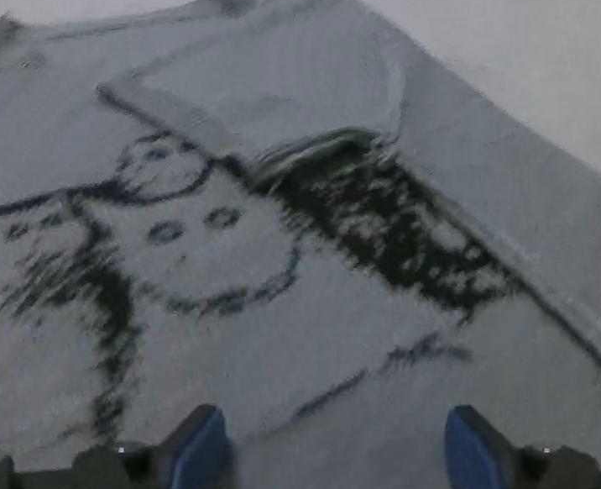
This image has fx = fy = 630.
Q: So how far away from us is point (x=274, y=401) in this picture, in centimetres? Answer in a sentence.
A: In this image, the depth of point (x=274, y=401) is roughly 17.3 cm.
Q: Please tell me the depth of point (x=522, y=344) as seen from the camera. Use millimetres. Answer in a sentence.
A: From where the picture was taken, point (x=522, y=344) is about 190 mm away.
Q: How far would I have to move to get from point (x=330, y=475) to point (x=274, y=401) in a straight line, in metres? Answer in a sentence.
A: The distance of point (x=330, y=475) from point (x=274, y=401) is about 0.028 m.
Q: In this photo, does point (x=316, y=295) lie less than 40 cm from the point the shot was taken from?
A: Yep
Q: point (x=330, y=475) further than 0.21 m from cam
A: Nope
